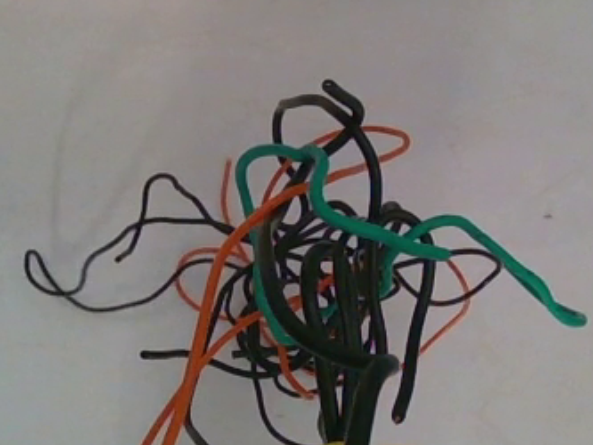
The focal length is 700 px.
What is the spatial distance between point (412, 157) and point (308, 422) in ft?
0.399

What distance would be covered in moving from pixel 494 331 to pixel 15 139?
0.212 m

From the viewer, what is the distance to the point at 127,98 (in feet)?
0.982

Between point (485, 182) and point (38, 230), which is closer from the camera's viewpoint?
point (38, 230)

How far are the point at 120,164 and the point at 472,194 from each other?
151 mm

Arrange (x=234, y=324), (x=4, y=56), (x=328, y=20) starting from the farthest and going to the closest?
1. (x=328, y=20)
2. (x=4, y=56)
3. (x=234, y=324)

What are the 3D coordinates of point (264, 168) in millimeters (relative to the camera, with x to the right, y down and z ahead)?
(-13, -23, 299)

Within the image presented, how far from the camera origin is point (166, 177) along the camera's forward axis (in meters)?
0.293

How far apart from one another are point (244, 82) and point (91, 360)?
0.427 feet

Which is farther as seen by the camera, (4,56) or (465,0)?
(465,0)

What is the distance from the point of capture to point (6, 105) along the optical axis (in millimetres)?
293

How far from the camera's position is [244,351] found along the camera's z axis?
0.276 m

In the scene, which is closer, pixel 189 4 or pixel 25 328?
pixel 25 328

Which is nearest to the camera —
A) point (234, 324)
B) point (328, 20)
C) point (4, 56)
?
point (234, 324)

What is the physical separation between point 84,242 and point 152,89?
2.75 inches

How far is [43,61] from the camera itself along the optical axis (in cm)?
29.9

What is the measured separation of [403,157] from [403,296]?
0.062 m

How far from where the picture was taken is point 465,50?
12.74 inches

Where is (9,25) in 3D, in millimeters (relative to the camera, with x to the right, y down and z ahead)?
(-118, -81, 301)

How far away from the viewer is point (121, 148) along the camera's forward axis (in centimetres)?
29.4

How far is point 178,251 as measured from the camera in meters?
0.287

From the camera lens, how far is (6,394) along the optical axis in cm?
26.8

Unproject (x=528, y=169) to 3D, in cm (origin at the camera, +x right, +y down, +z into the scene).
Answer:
(10.6, -2.4, 31.4)
